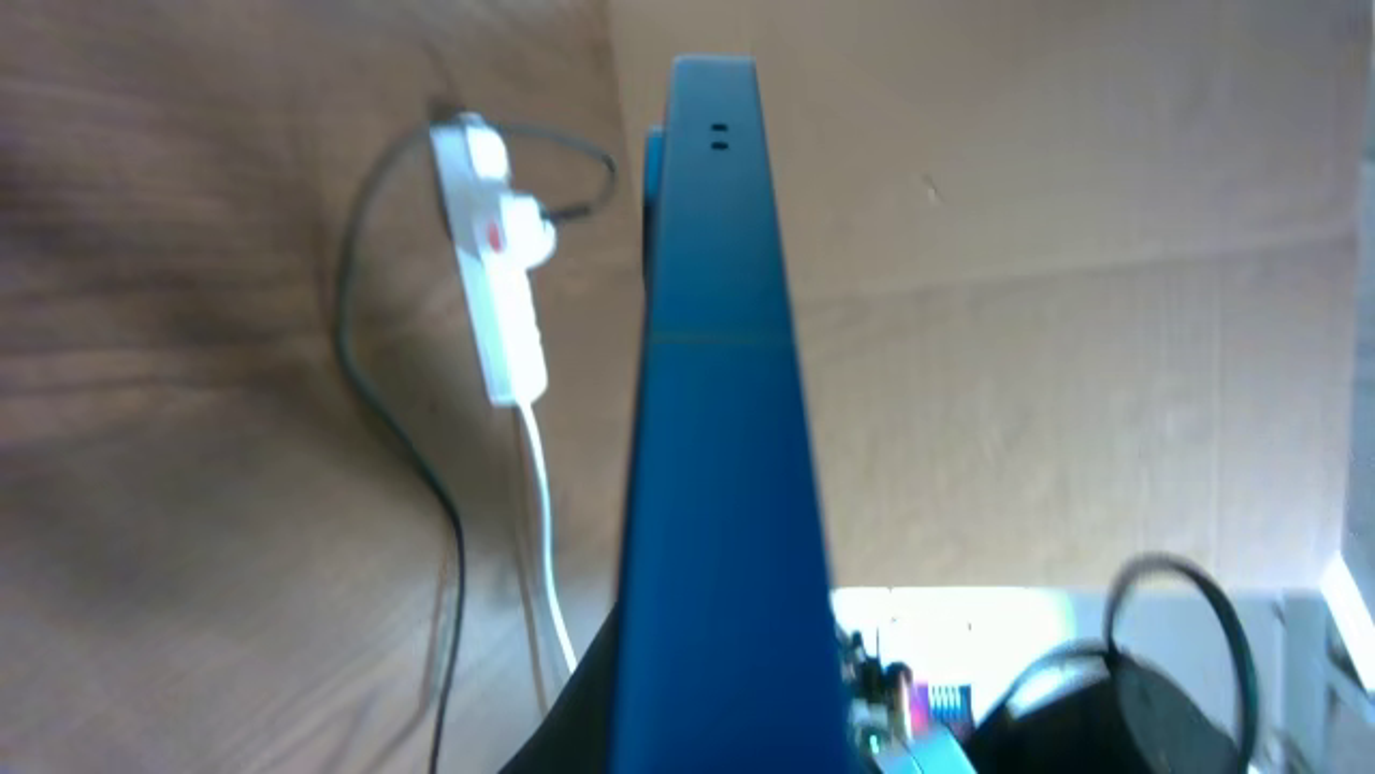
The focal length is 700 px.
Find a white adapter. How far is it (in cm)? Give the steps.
Pixel: (499, 226)
Endpoints: (473, 114), (540, 394)
Span in the image = sqrt((540 - 473)^2 + (394 - 114)^2) = 288 px
Physical span ≈ 21.0 cm
Distance = focal length * physical span / span in the image = 700 * 21.0 / 288 = 51.0 cm
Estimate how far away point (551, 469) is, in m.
0.615
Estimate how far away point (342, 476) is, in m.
0.380
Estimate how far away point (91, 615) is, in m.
0.253
